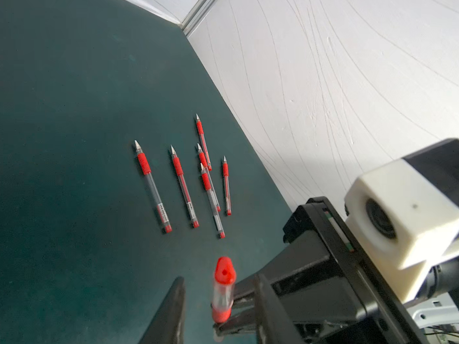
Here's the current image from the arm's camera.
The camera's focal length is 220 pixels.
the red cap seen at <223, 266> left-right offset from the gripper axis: 0.2 cm right.
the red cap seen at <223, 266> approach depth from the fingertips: 0.8 cm.
